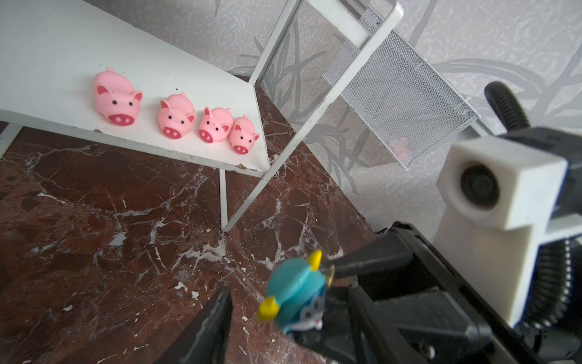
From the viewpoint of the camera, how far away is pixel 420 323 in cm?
9.1

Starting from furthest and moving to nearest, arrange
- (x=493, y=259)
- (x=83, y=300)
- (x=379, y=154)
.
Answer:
(x=379, y=154), (x=83, y=300), (x=493, y=259)

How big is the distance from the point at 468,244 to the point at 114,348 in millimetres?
338

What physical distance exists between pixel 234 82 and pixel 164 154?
195 millimetres

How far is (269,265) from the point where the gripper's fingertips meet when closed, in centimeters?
30.6

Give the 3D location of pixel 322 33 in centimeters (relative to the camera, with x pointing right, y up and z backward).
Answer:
(10.6, 45.0, -66.6)

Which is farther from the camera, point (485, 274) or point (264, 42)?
point (264, 42)

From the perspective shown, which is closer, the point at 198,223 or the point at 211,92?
the point at 211,92

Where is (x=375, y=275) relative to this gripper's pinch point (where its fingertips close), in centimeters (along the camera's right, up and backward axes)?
(5.6, -0.6, -3.8)

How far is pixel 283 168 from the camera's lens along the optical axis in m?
0.57

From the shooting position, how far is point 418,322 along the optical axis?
0.09 metres

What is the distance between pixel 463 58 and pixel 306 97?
44.7cm

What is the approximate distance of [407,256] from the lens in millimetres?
125

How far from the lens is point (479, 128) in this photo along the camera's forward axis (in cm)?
49.7

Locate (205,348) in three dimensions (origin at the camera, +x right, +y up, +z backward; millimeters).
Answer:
(-28, -52, -68)

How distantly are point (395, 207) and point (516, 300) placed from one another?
637mm

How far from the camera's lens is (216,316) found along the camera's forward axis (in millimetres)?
76

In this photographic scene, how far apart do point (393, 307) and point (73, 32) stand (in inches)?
14.36

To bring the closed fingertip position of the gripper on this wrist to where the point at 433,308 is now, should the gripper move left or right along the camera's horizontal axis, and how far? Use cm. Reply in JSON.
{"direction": "right", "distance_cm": 6.8}

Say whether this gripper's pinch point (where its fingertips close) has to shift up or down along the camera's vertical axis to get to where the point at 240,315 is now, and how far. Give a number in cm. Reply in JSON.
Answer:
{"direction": "down", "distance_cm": 13.9}

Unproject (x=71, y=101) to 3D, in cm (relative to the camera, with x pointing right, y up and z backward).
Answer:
(-18.7, 6.4, -17.4)

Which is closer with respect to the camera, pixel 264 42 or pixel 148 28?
pixel 148 28

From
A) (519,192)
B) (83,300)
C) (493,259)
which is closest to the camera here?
(519,192)

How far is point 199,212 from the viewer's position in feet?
1.18

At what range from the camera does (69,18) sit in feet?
0.73

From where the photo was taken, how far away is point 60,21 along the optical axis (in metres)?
0.21

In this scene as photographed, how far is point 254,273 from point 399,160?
43.9 centimetres
